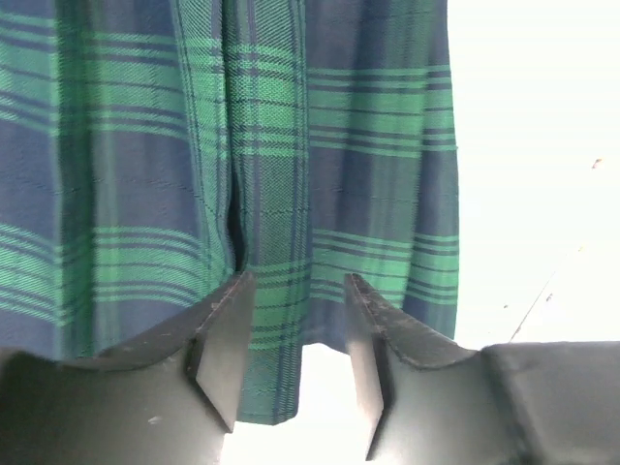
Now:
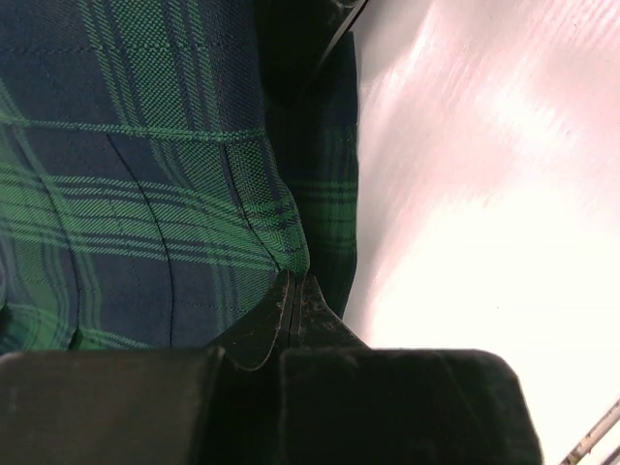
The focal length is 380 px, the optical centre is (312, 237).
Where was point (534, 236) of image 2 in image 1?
out of view
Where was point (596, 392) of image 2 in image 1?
out of view
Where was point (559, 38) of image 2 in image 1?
out of view
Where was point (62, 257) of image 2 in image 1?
out of view
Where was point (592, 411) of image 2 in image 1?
out of view
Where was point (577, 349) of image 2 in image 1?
out of view
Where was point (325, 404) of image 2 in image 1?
on the gripper
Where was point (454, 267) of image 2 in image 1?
out of view
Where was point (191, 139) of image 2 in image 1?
out of view
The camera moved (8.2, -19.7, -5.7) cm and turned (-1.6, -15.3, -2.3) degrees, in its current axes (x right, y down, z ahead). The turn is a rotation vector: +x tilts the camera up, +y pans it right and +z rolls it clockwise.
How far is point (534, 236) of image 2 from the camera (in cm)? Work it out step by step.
Match in image 1: out of view, so can't triangulate
Estimated depth ~ 18.1 cm
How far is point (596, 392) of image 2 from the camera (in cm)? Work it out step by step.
Match in image 1: out of view, so can't triangulate
Estimated depth ~ 19.9 cm
